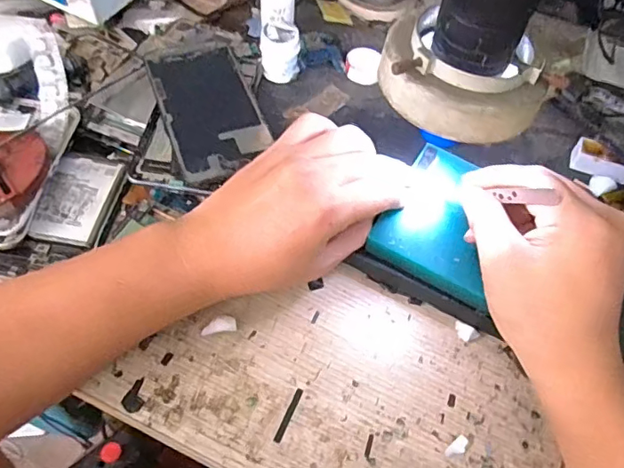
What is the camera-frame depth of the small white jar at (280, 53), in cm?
45.5
